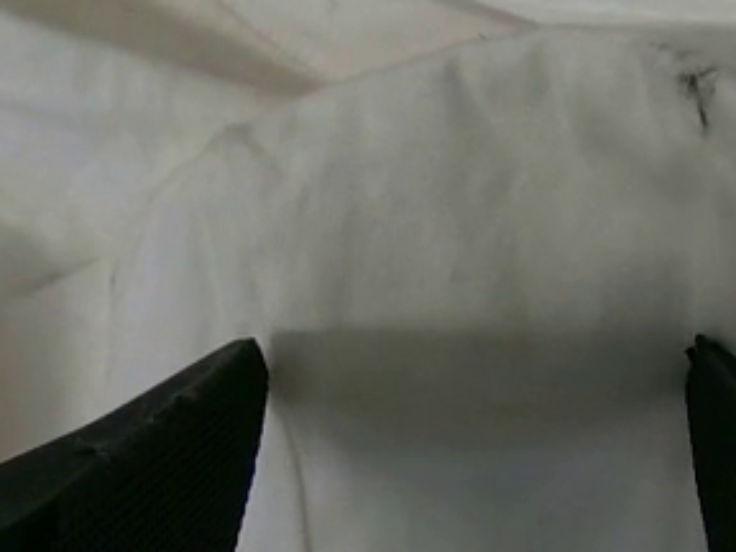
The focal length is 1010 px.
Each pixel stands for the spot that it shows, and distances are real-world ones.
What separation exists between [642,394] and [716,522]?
2.3 centimetres

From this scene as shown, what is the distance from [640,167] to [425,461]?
0.057 m

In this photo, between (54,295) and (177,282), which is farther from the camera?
(54,295)

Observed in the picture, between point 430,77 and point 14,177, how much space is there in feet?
0.293

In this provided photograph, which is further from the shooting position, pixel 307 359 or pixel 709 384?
pixel 307 359

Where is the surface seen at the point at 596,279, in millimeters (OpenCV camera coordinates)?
(32, 1, 138)

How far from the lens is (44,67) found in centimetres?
18.2

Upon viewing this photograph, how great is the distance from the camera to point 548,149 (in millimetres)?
140

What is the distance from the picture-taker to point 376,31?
16.7 cm

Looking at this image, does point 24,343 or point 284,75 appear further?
point 24,343

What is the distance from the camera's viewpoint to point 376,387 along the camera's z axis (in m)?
0.157

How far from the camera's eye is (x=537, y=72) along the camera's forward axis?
0.458 ft

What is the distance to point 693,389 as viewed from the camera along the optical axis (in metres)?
0.135

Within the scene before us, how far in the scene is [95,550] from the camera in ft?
0.313

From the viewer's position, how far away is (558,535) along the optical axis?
15.0 centimetres

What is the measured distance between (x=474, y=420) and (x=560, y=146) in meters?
0.043

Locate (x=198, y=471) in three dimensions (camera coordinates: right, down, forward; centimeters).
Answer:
(-1.9, 2.3, 12.2)

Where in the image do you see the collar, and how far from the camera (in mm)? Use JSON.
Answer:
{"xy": [693, 100], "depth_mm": 129}
